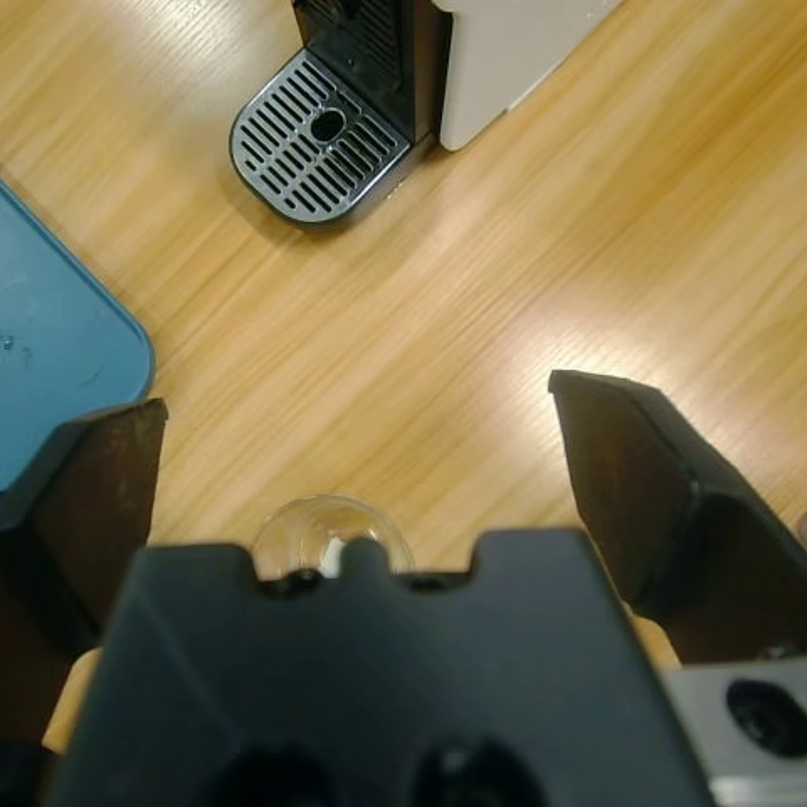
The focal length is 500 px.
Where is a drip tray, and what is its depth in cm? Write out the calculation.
Position in the image: (316, 150)
Edges: (256, 95), (365, 197)
Apparent span = √((365 - 256)² + (197 - 95)²) = 149 px
Physical span ≈ 8.2 cm
Depth = focal length · physical span / apparent span = 500 · 8.2 / 149 = 27.5 cm
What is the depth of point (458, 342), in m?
0.277
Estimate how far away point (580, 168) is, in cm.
27.8
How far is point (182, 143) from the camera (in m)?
0.295
